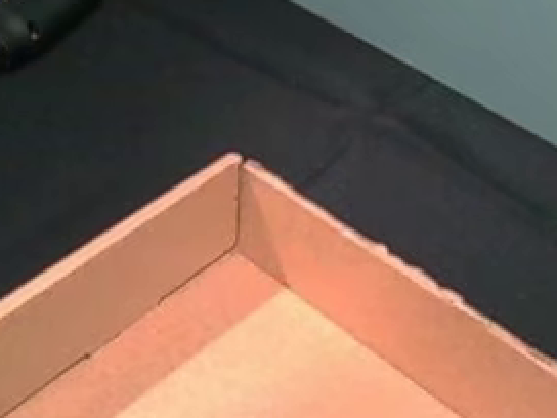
does the camera sit more than 6 inches from the surface at <54, 371>
Answer:
yes
Is the surface at <58, 15> less than 5.9 inches out from the lens?
Answer:
no
How far does the surface at <551, 93> lie from the point of view of this shot? (in inches) Roughly is fine. Reply in plain English.
Answer:
Depth: 25 inches.
From the camera, how far is the surface at <496, 275>? (in inches) Roughly is fine. Reply in plain English.
Answer:
Around 11 inches.
What is the Euclidean distance between the surface at <234, 27> and the surface at <496, 275>? (in inches) Roughly is fine. Reply in plain English.
Answer:
Close to 7 inches.
